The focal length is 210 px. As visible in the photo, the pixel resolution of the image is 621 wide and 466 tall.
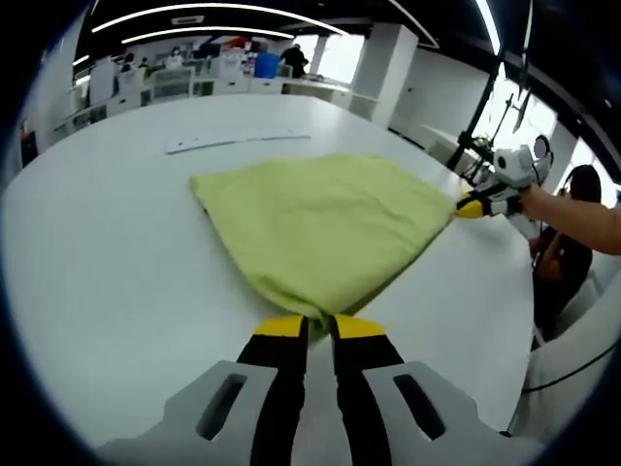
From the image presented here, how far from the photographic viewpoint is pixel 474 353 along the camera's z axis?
0.13m

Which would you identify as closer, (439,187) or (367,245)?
(367,245)

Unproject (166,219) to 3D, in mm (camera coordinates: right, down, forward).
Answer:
(-155, -9, 169)

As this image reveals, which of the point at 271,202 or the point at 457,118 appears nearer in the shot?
the point at 271,202

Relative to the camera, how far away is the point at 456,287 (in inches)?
7.49

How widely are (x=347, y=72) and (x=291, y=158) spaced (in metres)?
5.46

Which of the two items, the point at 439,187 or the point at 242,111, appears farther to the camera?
the point at 242,111

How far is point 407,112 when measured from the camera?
3.90m

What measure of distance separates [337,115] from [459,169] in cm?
169.8

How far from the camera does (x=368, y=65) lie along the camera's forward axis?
10.086 feet

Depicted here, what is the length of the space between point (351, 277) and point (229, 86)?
2.30 metres

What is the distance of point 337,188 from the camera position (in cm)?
27.0

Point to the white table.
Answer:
(107, 272)

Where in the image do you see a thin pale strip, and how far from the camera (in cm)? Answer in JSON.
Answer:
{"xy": [238, 141], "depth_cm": 33.6}

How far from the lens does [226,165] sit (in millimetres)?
266

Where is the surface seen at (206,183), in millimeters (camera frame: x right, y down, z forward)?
(-135, -55, 217)

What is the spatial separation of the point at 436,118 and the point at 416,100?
0.63m

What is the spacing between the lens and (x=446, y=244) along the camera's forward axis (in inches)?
9.62

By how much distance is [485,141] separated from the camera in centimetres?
51.3

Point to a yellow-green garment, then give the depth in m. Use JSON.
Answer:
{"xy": [320, 228], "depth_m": 0.201}
